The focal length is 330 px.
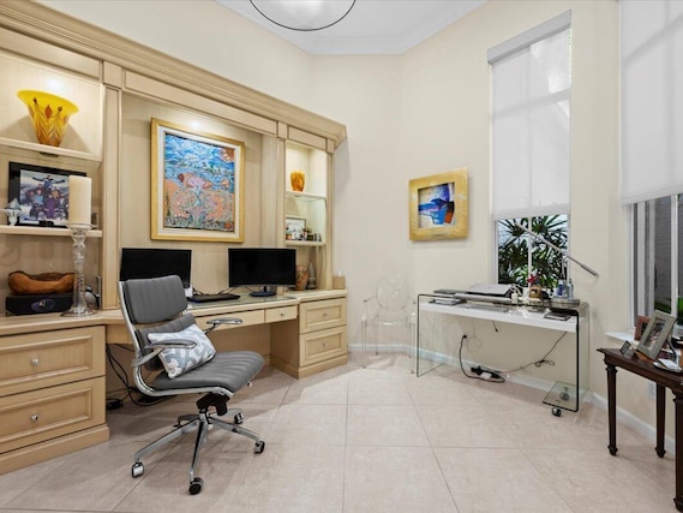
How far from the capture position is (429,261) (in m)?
3.81

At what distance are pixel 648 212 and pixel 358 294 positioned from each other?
9.10 ft

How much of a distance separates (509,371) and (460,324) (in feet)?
2.09

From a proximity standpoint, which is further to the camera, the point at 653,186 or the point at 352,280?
the point at 352,280

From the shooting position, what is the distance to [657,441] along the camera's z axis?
1936 millimetres

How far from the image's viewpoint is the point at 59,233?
2210 millimetres

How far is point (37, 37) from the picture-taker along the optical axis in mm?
2122

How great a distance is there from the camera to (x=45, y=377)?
189 centimetres

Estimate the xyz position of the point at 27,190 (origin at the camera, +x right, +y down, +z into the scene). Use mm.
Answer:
(-2096, -440, 2196)

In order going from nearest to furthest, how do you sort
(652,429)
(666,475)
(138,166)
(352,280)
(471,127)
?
(666,475) < (652,429) < (138,166) < (471,127) < (352,280)

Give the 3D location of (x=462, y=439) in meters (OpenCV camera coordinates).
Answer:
(0.80, 1.20, 2.13)

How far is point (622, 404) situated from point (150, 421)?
3.43m

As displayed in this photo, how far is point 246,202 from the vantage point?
3.49 metres

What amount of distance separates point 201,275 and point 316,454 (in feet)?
6.50

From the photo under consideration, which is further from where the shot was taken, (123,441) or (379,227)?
(379,227)

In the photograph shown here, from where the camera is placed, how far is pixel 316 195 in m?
3.80

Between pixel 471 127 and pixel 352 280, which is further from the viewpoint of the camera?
pixel 352 280

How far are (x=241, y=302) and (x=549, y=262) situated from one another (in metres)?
2.85

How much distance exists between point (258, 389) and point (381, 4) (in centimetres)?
410

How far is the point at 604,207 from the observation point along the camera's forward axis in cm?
251

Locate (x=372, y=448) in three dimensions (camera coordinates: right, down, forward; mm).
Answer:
(195, 1193, 2026)

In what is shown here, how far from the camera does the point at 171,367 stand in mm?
1855

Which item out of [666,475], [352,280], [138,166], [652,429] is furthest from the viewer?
[352,280]
